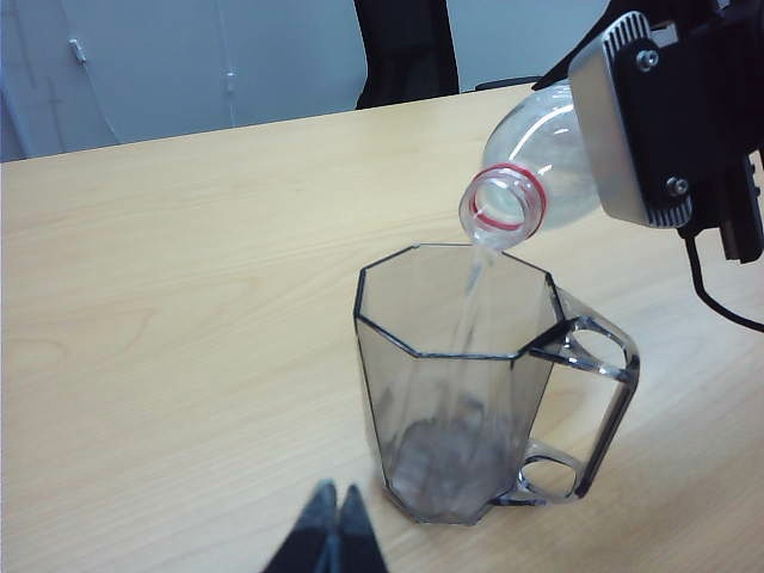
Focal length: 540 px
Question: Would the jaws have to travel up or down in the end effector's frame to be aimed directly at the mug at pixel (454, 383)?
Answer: The gripper should go down.

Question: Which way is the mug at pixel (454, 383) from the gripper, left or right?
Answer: I'd say right.

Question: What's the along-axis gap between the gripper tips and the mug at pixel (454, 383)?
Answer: Around 0.082 meters to go.

